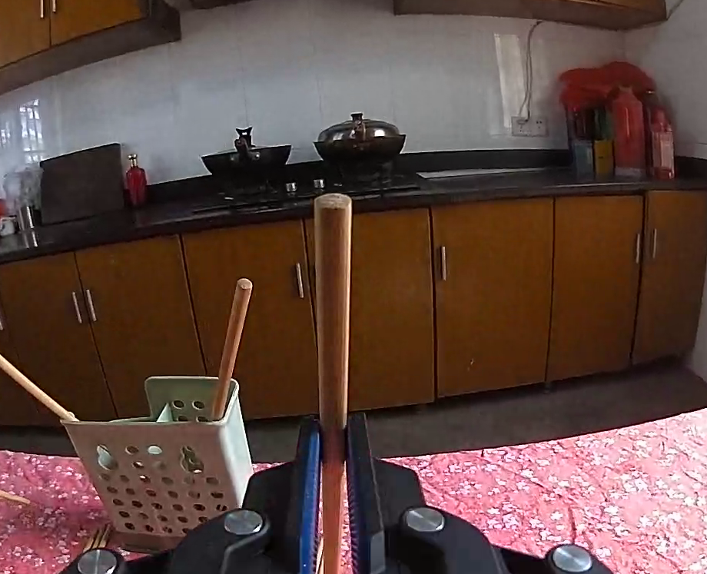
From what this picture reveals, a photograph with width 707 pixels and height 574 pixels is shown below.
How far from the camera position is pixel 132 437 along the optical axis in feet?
0.927

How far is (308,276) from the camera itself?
1393 millimetres

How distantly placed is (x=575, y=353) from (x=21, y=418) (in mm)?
2108

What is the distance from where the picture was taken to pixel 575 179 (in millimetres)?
1468

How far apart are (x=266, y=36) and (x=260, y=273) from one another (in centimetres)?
100.3

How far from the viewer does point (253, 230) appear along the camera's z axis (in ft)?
4.401

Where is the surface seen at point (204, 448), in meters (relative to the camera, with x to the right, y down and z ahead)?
(-0.097, 0.105, 0.286)

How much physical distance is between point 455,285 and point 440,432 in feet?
1.539

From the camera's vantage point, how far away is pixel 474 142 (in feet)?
6.030

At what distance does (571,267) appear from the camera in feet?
4.712

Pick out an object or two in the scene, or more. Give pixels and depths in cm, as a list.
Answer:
- pale green perforated utensil holder [165,462]: 29.2 cm
- red floral cloth [642,541]: 29.3 cm
- chopstick [332,349]: 10.3 cm

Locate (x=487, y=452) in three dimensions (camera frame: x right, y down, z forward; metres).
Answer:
(0.135, 0.164, 0.440)

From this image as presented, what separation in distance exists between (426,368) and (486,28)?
4.554ft

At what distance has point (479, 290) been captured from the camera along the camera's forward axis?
4.727ft

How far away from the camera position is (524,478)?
0.398 meters

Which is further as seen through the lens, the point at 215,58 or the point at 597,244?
the point at 215,58

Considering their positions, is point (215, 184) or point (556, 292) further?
point (215, 184)
